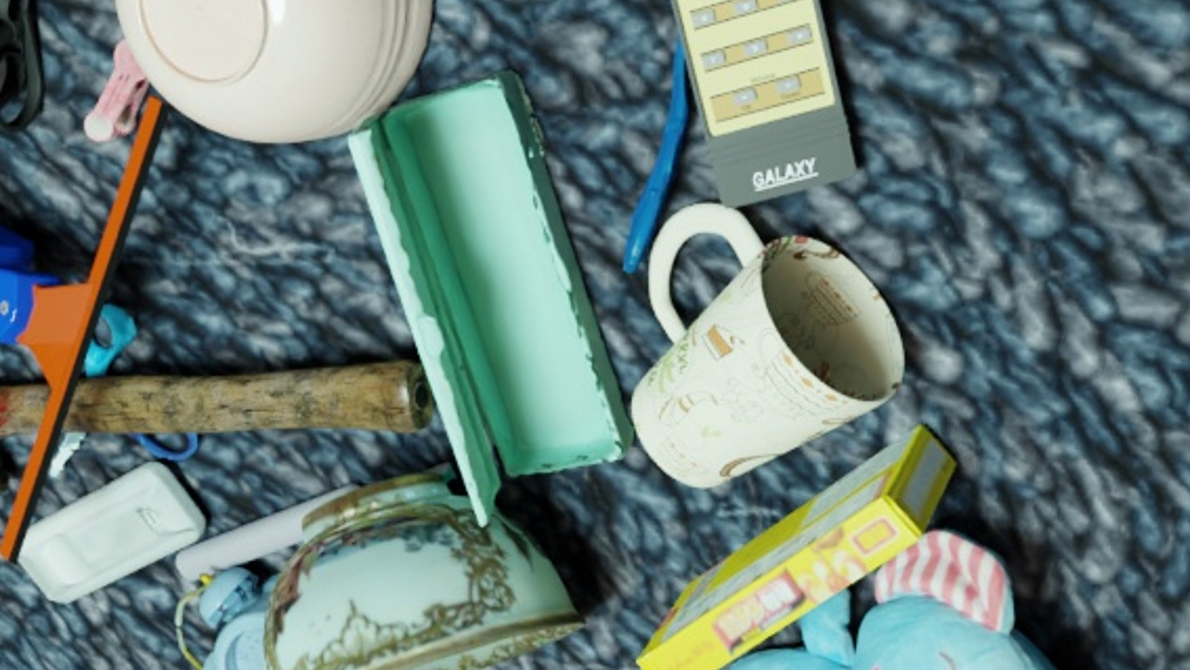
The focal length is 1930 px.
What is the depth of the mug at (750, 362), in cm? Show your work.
Edges: (716, 203), (716, 486)
Real size ≈ 12.3 cm
Size in pixels = 486 − 203 = 283 px
Distance = focal length × real size / size in pixels = 1930 × 12.3 / 283 = 83.9 cm
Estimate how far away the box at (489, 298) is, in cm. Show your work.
Edges: (429, 94), (552, 473)
Real size ≈ 17.9 cm
Size in pixels = √((552 − 429)² + (473 − 94)²) = 398 px
Distance = focal length × real size / size in pixels = 1930 × 17.9 / 398 = 86.8 cm
